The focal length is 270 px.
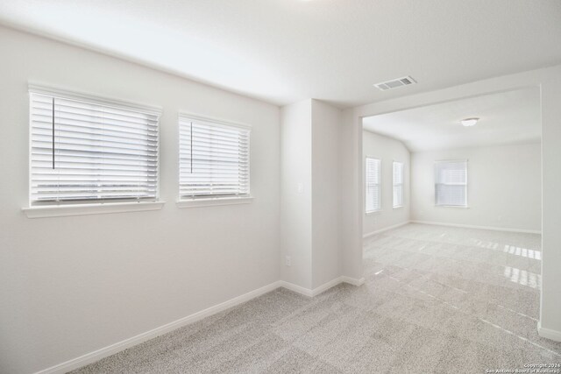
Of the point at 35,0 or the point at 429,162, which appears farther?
the point at 429,162

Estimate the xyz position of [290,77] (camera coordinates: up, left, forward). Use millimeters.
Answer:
(1106, -102, 2678)

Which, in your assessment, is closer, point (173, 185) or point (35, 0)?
point (35, 0)

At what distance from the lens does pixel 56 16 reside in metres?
1.72

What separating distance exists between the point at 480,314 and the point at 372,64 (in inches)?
112

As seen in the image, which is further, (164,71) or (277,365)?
(164,71)

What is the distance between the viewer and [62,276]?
202cm

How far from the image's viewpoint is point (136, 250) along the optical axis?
2377 mm

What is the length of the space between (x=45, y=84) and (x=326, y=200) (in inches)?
119

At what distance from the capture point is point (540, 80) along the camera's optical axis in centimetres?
245

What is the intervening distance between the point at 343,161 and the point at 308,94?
3.72ft

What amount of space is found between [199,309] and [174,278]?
0.47m

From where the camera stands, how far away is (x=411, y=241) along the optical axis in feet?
20.4

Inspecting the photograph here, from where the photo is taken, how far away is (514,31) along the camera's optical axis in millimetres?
1850

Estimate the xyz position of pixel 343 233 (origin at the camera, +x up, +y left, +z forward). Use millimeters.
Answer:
(-672, -906, 3834)

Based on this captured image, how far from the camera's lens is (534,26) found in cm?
180

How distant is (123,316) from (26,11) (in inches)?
91.5

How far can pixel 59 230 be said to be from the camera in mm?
2010

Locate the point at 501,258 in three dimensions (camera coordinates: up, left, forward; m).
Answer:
(-1.32, -4.07, 4.88)

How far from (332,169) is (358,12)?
224cm

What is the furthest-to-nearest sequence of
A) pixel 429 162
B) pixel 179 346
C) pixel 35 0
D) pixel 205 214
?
pixel 429 162 > pixel 205 214 > pixel 179 346 > pixel 35 0

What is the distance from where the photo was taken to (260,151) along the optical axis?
3.43 meters

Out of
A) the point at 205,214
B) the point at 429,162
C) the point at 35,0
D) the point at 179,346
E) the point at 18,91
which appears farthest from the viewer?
the point at 429,162
